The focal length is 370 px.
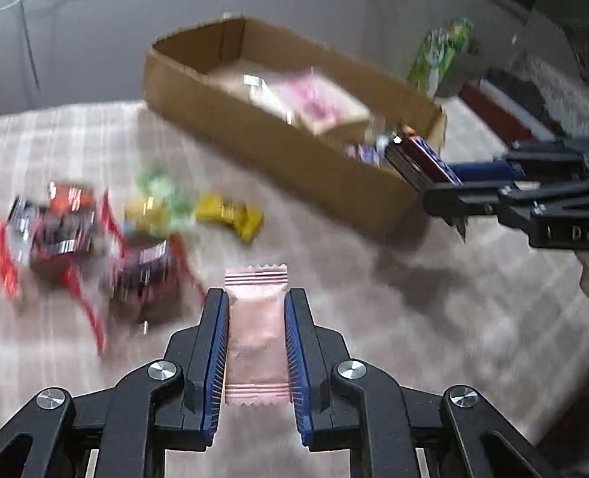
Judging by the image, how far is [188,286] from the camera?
8.43 inches

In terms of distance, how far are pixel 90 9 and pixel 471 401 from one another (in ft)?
2.40

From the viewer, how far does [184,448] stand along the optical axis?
2.67 inches

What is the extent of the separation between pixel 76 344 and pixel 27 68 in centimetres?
64.7

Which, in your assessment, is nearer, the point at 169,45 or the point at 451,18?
the point at 169,45

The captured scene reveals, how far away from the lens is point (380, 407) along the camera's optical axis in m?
0.07

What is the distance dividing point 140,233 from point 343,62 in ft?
0.93

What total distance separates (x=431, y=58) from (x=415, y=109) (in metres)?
0.67

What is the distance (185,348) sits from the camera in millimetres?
90

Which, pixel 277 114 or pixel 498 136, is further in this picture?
pixel 498 136

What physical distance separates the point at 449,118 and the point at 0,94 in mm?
819

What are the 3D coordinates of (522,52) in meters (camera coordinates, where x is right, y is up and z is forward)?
(0.845, 0.633, 1.012)

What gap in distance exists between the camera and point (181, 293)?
209 millimetres

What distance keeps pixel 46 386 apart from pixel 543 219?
249mm

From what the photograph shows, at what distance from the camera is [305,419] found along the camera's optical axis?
73 mm

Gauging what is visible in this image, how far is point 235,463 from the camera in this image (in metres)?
0.16

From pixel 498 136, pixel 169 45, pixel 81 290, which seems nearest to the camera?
pixel 81 290

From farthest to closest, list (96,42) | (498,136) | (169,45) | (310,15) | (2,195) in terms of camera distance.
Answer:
1. (498,136)
2. (310,15)
3. (96,42)
4. (169,45)
5. (2,195)

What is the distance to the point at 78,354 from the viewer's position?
0.17 meters

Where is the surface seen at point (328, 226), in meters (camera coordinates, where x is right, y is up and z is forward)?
(0.026, 0.009, 0.279)

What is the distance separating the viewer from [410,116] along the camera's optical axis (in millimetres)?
363

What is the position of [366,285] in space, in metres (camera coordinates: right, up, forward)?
(0.050, -0.033, 0.252)

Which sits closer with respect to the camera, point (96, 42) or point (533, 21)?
point (96, 42)
